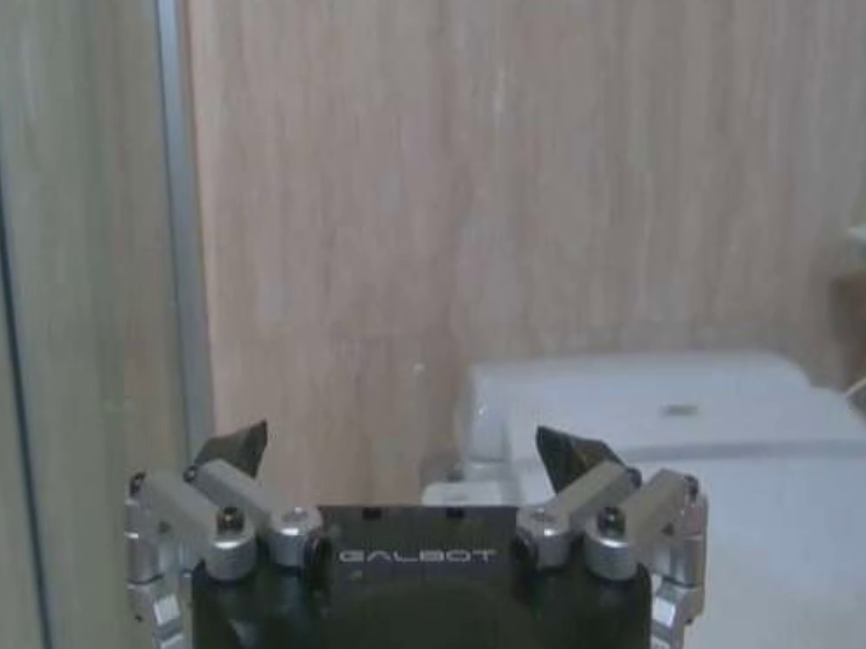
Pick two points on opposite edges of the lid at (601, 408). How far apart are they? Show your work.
Actual size ≈ 43.3 cm
Edges: (460, 414), (844, 400)
Size in the image = √((844 − 460)² + (414 − 400)²) = 384 px
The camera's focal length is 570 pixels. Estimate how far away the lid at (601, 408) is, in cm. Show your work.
Distance from the camera = focal length × actual size / size in the image = 570 × 43.3 / 384 = 64.3 cm
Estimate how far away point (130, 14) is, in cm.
71.6
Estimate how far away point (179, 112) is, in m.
0.79
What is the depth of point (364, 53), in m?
0.81
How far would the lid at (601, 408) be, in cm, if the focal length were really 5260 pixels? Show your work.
Distance from the camera = focal length × actual size / size in the image = 5260 × 43.3 / 384 = 593.1 cm
